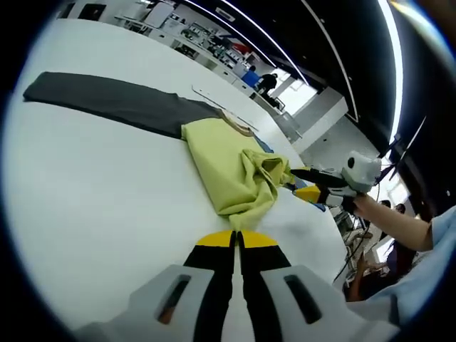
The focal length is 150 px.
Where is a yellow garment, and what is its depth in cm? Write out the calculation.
Pixel: (241, 176)
Endpoints: (188, 146), (273, 202)
Size in pixels = √((273 - 188)² + (202 - 146)²) = 102 px
Real size ≈ 13.7 cm
Depth = focal length · real size / size in pixels = 150 · 13.7 / 102 = 20.1 cm
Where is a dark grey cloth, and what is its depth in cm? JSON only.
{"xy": [151, 110], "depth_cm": 19.8}
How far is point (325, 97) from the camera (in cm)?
364.3
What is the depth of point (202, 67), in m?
0.77
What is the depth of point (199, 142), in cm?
21.0
